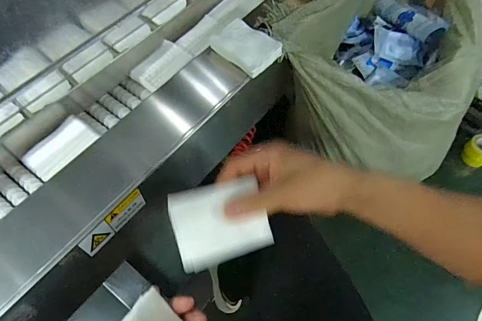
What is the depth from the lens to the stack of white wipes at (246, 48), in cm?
54.9
